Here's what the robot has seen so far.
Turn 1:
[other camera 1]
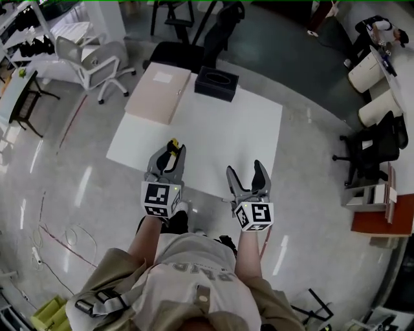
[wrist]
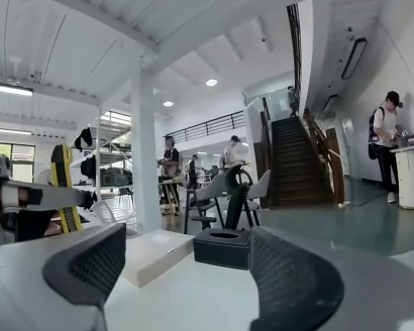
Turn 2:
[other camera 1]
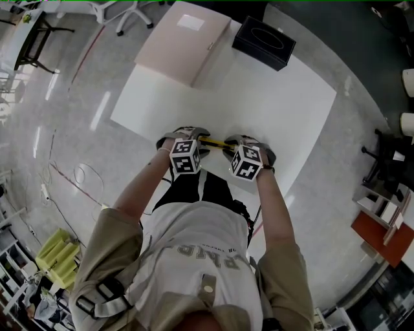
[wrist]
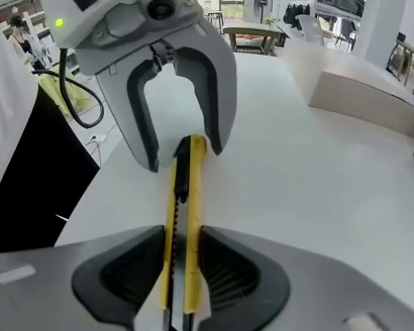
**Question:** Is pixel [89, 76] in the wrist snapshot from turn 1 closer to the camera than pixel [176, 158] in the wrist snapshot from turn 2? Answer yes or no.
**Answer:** No.

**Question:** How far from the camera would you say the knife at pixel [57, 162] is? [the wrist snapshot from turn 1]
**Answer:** ~0.16 m.

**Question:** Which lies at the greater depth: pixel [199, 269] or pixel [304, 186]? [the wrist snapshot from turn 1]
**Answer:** Pixel [304, 186].

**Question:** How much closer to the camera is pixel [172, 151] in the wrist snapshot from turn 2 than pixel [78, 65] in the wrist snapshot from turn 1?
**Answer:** 1.39 m.

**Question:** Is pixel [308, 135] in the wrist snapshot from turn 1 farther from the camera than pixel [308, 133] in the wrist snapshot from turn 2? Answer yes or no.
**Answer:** Yes.

